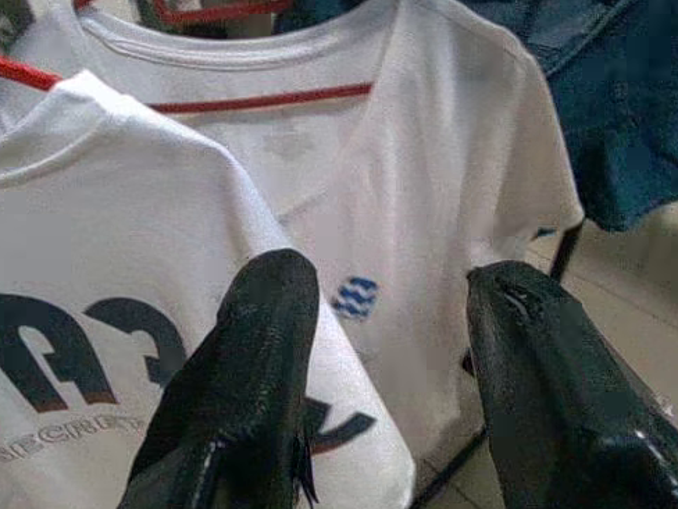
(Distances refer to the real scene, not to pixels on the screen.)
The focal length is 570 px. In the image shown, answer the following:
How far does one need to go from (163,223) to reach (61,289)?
79 mm

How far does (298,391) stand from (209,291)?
220 millimetres

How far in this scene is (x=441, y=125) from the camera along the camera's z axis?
14.00 inches

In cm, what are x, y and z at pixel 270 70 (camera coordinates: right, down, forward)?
(-4.3, -11.5, 35.3)

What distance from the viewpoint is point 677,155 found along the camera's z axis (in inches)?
21.81

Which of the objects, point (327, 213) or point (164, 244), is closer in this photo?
point (164, 244)

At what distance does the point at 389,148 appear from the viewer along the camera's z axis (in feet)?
1.21

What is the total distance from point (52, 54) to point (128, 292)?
15.8 centimetres

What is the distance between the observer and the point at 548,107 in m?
0.34

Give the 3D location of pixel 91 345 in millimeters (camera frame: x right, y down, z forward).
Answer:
(-142, 52, 327)

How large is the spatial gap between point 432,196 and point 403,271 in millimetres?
67

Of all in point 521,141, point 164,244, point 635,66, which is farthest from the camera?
point 635,66

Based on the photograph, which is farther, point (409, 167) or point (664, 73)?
point (664, 73)

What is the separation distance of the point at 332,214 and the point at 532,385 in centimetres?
33.7

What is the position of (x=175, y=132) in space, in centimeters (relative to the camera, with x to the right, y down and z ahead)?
(-6.6, -4.9, 22.8)

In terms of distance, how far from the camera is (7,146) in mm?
231

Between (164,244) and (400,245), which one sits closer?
(164,244)

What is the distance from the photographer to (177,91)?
357 millimetres

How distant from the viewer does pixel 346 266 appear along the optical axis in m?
0.43

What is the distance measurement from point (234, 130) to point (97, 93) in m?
0.16

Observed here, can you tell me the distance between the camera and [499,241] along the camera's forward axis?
414 millimetres

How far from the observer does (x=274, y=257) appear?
95 mm

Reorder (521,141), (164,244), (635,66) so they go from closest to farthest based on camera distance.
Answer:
1. (164,244)
2. (521,141)
3. (635,66)
